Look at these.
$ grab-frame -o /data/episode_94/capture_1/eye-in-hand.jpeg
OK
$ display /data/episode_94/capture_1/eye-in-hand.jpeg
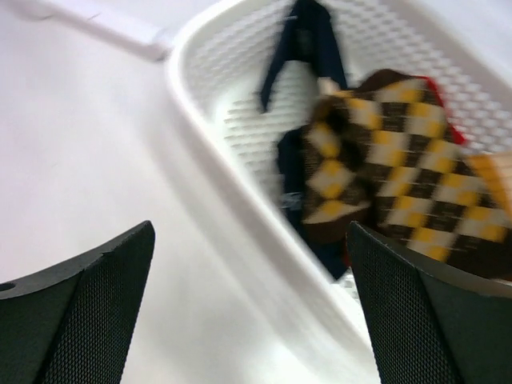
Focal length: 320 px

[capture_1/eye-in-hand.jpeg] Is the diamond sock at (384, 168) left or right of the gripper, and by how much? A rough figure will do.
right by 0.09 metres

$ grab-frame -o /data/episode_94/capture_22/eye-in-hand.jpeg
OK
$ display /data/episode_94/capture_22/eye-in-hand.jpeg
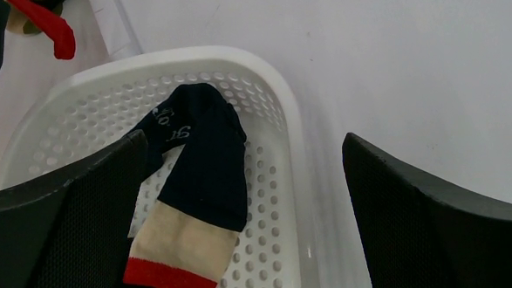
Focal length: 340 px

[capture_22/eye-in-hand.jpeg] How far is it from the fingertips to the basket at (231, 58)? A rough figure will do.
approximately 0.10 metres

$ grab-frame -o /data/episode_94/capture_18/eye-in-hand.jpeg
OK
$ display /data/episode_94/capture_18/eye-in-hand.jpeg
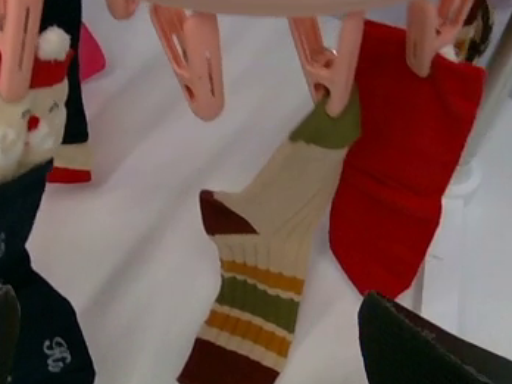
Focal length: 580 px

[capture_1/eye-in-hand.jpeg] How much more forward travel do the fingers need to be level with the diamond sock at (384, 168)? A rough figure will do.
approximately 0.07 metres

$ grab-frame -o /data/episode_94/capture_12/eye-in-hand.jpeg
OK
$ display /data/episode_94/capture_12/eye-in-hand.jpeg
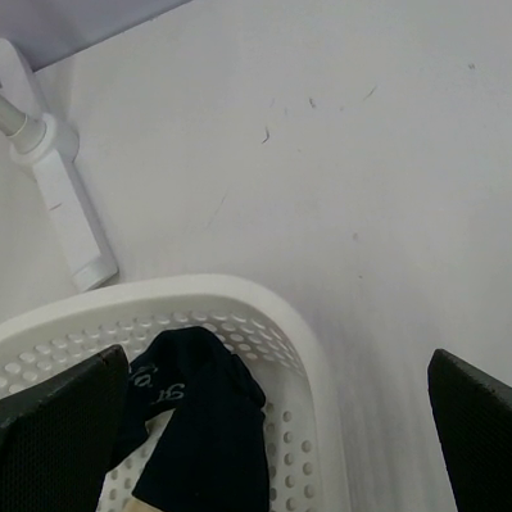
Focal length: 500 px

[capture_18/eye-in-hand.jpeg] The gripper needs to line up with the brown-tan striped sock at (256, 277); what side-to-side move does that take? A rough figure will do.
right by 0.05 metres

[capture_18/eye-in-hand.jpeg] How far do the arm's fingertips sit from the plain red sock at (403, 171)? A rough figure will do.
approximately 0.22 metres

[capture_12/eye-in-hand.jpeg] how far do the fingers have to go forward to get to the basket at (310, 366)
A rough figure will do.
approximately 0.03 metres

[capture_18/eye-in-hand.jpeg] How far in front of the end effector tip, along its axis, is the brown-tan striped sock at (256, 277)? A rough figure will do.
approximately 0.18 metres

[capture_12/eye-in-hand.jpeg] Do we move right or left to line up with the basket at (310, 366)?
right

